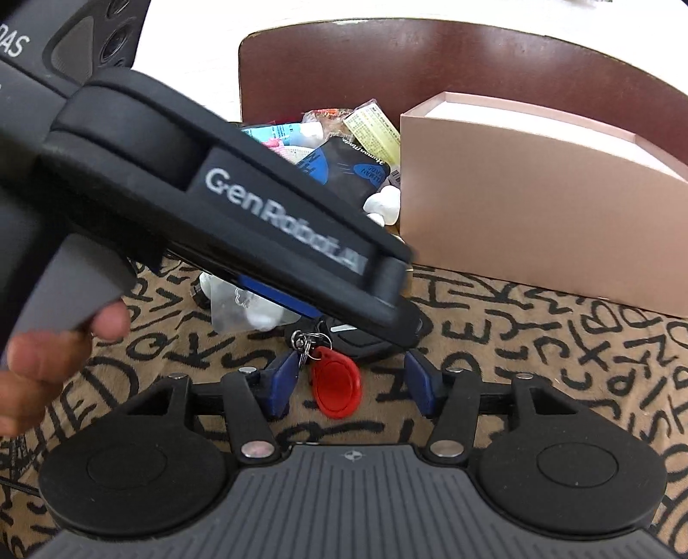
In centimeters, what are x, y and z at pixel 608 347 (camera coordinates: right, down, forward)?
(17.8, 4.7, 16.8)

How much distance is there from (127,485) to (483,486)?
6.4 centimetres

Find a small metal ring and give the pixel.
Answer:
(306, 344)

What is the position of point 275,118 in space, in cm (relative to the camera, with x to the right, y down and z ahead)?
(-13.6, -28.4, 50.1)

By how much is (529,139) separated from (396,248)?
0.540 ft

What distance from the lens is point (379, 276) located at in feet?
0.214

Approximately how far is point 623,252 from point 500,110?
0.284 metres

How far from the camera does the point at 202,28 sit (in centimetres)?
44.1

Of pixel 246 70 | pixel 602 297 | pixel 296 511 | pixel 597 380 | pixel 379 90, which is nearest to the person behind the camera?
pixel 296 511

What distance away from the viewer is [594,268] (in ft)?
0.646

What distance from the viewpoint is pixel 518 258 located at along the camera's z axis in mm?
221

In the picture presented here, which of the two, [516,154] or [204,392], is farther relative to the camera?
[516,154]

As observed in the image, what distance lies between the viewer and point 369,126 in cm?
30.9

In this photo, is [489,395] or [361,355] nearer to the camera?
[489,395]

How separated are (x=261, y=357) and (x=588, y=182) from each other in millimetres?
235

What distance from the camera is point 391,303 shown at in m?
0.065

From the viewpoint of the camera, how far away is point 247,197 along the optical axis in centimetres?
4.9

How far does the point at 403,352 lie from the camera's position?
18.0 cm
